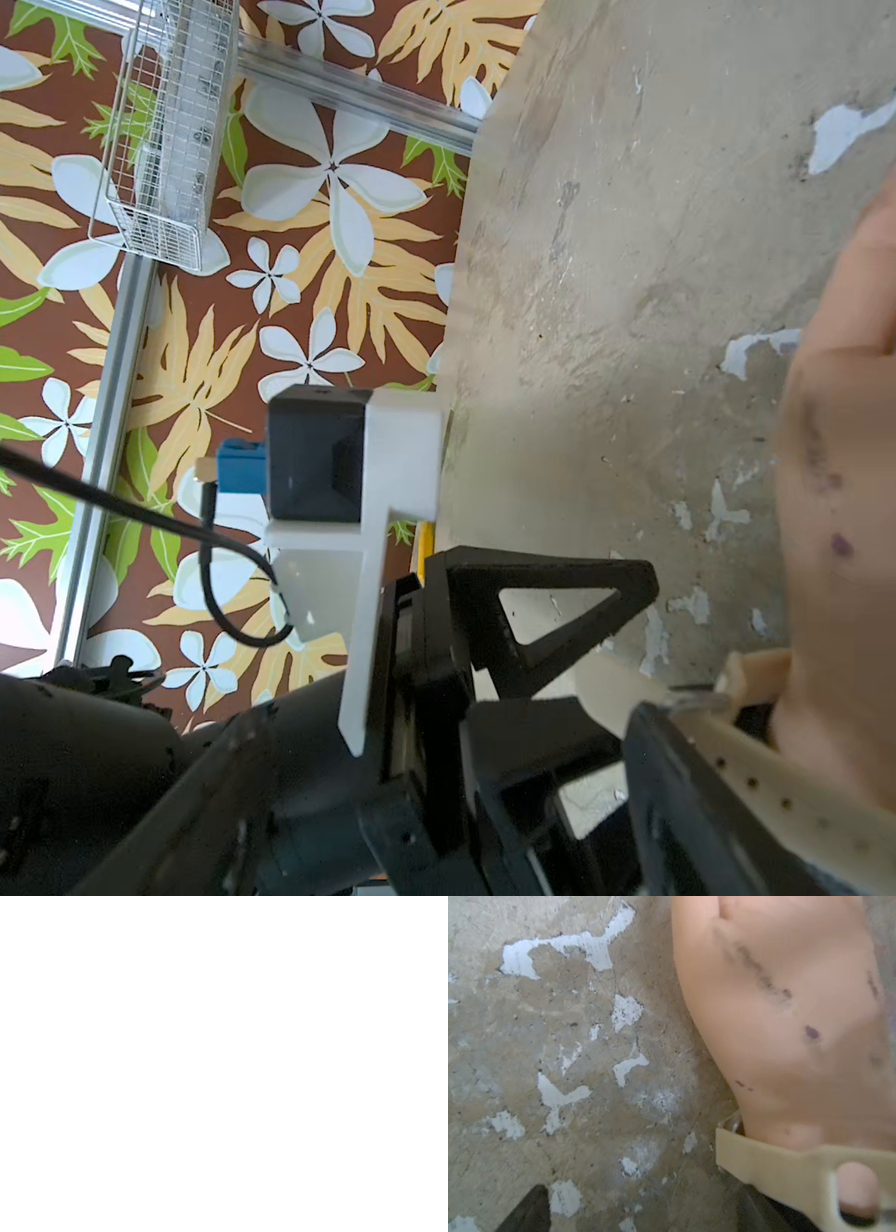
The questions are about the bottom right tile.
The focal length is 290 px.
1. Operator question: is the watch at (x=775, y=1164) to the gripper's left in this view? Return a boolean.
False
